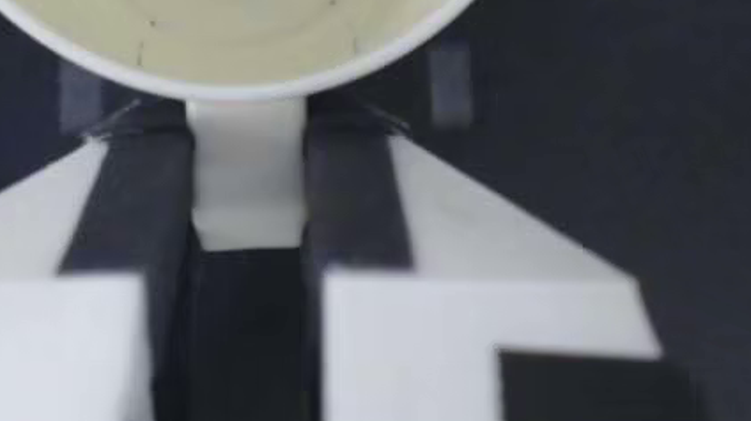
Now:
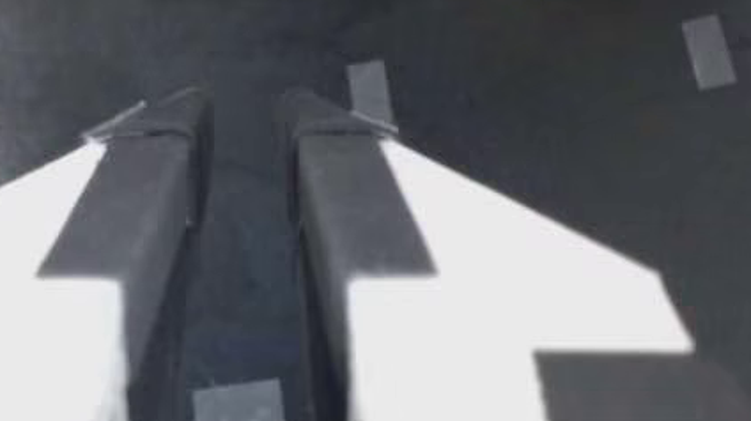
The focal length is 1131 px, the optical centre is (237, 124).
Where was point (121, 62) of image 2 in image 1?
out of view
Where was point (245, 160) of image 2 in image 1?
out of view
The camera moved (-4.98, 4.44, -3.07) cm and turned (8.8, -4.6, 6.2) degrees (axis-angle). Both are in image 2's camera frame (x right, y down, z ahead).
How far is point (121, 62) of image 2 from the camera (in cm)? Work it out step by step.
Same point in image 1: out of view, so can't triangulate
Depth ≈ 31.2 cm
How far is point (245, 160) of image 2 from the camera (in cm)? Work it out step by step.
Same point in image 1: out of view, so can't triangulate
Depth ≈ 30.2 cm
